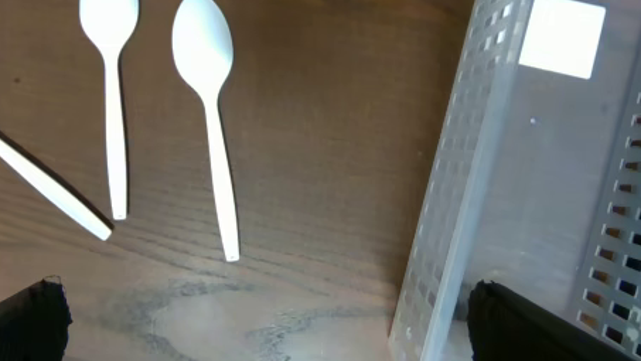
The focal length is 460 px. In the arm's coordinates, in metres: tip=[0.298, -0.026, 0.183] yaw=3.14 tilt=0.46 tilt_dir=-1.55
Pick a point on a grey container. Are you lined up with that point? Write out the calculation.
Grey container: pixel (565, 215)
Going straight down, the gripper lands at: (264, 199)
Offset right in the image ≈ 0.188 m
Offset up in the image ≈ -0.009 m
Image right, in the arm's axes = (cos(yaw), sin(yaw)) = (cos(3.14), sin(3.14)) = (-1.000, 0.002)
Image up, in the arm's axes = (-sin(yaw), cos(yaw)) = (-0.002, -1.000)
Move = offset right * image right + offset up * image up = 0.188 * (-1.000, 0.002) + (-0.009) * (-0.002, -1.000) = (-0.188, 0.009) m
New position = tip + move = (0.298, -0.026) + (-0.188, 0.009) = (0.110, -0.017) m
Length of the move = sqrt((-0.188)^2 + 0.009^2) = 0.188 m
Lined up (within 0.02 m)? 0.188 >= 0.02, so no
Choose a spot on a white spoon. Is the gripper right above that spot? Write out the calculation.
White spoon: pixel (109, 2)
Going straight down, the gripper lands at: (264, 199)
Offset right in the image ≈ -0.097 m
Offset up in the image ≈ 0.122 m
Image right, in the arm's axes = (cos(yaw), sin(yaw)) = (cos(3.14), sin(3.14)) = (-1.000, 0.002)
Image up, in the arm's axes = (-sin(yaw), cos(yaw)) = (-0.002, -1.000)
Move = offset right * image right + offset up * image up = -0.097 * (-1.000, 0.002) + 0.122 * (-0.002, -1.000) = (0.097, -0.122) m
New position = tip + move = (0.298, -0.026) + (0.097, -0.122) = (0.395, -0.148) m
Length of the move = sqrt(0.097^2 + (-0.122)^2) = 0.156 m
Lined up (within 0.02 m)? 0.156 >= 0.02, so no
